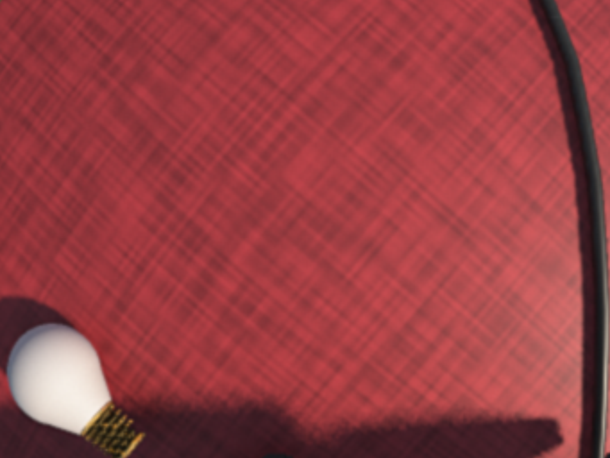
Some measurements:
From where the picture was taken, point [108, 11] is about 0.14 meters away.
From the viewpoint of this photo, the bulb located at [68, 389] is 0.12 meters away.
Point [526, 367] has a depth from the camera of 0.13 meters.
